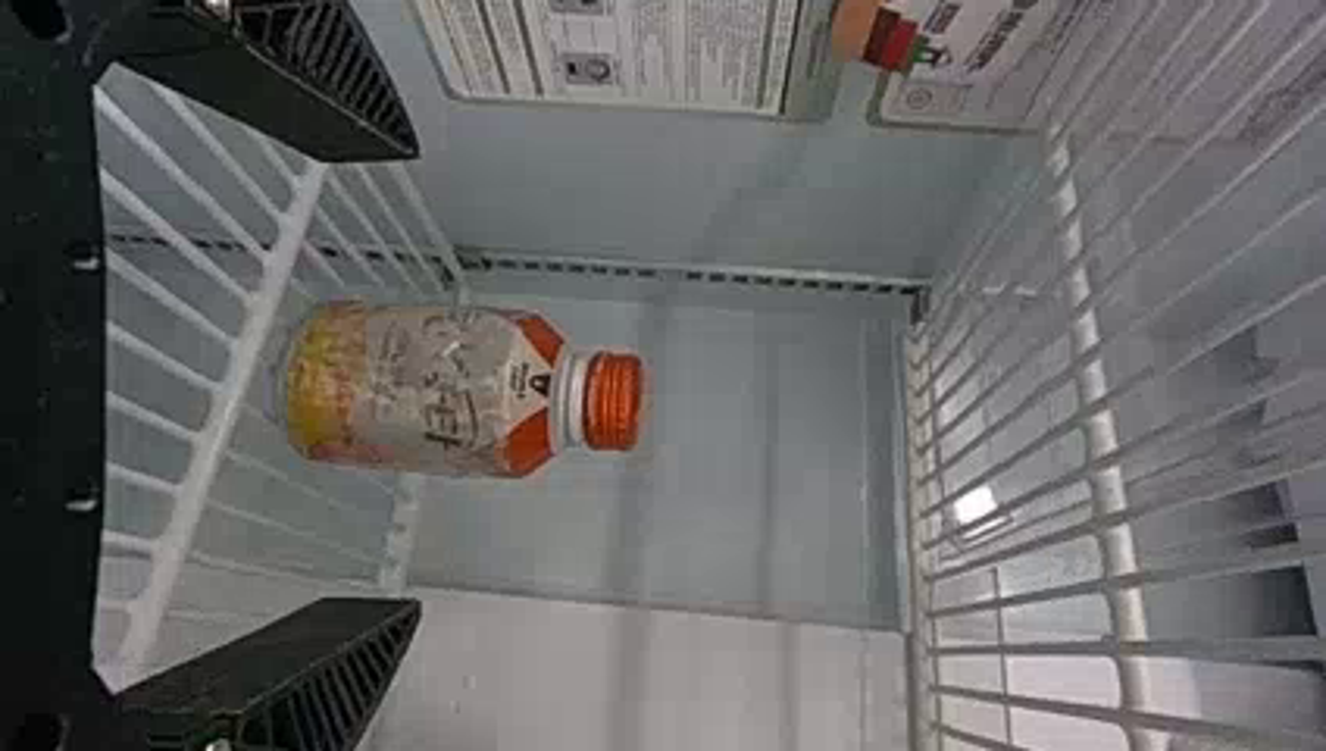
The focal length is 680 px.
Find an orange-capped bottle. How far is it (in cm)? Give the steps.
Position in the image: (455, 389)
Endpoints: (282, 384), (639, 397)
Apparent span = sqrt((639 - 282)**2 + (397 - 384)**2) = 357 px
Actual span ~ 12.6 cm
Distance = focal length * actual span / apparent span = 680 * 12.6 / 357 = 24.0 cm
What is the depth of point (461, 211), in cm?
37.2
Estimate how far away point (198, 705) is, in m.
0.103
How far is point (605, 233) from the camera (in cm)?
37.9
